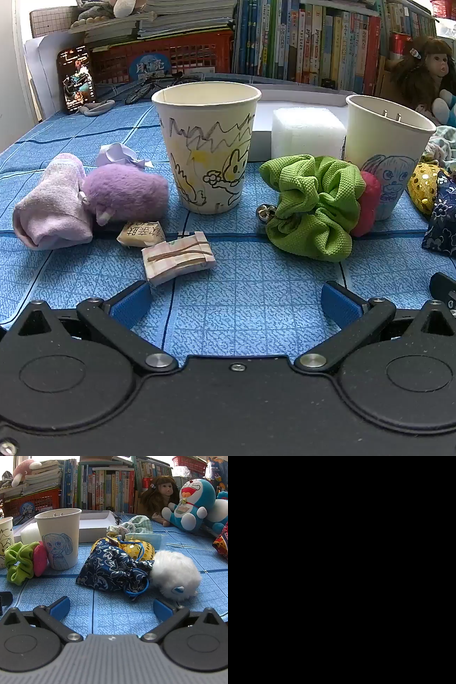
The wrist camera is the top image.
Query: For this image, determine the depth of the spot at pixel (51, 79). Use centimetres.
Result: 41.2 cm.
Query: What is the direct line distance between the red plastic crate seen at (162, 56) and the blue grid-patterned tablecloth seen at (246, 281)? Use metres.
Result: 0.561 m.
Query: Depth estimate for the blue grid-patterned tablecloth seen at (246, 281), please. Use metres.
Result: 0.160 m.
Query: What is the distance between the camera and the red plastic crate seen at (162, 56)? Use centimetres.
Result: 49.1 cm.
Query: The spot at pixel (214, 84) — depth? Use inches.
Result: 7.6 in.
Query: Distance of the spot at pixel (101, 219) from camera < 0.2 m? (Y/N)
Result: Y.
